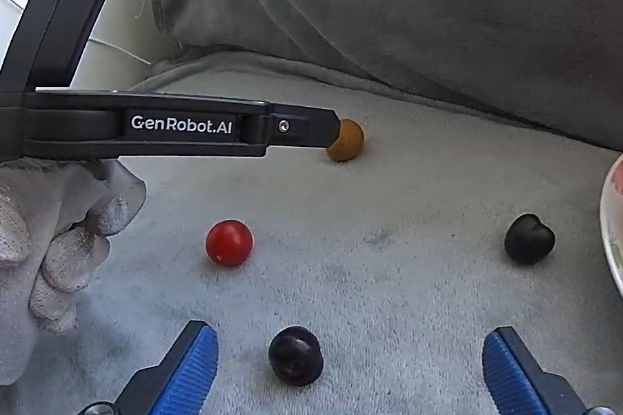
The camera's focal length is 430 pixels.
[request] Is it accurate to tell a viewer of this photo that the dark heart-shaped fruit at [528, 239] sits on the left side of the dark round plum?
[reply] No
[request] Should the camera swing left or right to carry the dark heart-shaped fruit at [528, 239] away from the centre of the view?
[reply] Left
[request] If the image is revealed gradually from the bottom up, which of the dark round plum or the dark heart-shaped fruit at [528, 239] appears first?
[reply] The dark round plum
